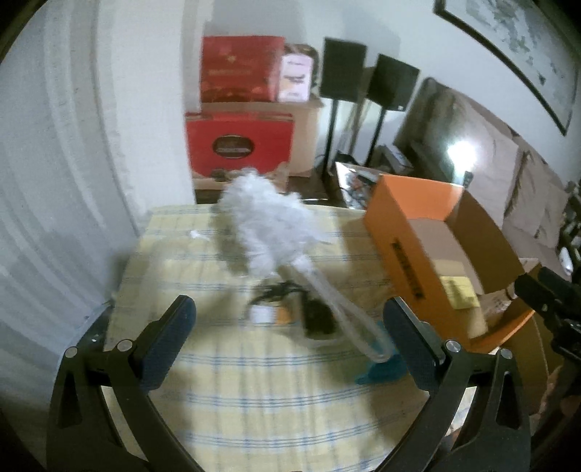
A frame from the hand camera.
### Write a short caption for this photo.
A gripper reaches over a cluttered table in a living space.

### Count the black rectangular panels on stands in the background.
There are two black panels on stands.

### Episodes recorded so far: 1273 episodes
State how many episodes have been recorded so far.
1273 episodes

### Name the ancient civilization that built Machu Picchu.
The Inca civilization built Machu Picchu.

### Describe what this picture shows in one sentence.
A table with a checked cloth holds a fluffy white duster, an open orange box and some small items, with black gripper parts in the foreground and a sofa and red boxes behind.

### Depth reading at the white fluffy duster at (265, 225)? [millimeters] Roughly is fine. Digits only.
238

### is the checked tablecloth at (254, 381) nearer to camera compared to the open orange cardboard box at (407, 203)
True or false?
true

